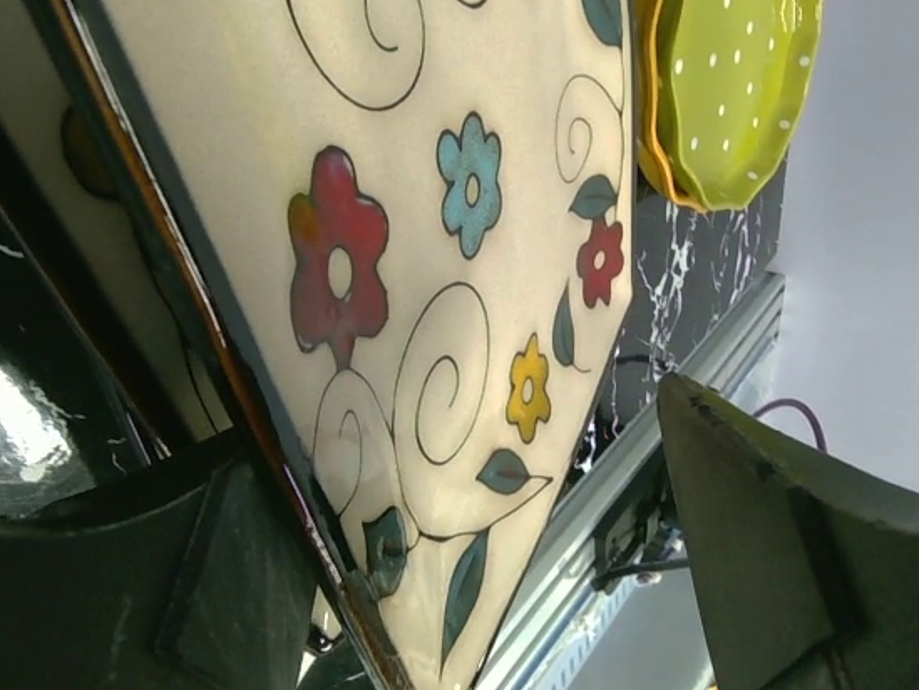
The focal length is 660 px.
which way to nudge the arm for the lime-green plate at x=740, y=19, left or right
right
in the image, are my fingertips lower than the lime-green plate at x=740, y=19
yes
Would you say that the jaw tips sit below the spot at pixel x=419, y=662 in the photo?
no
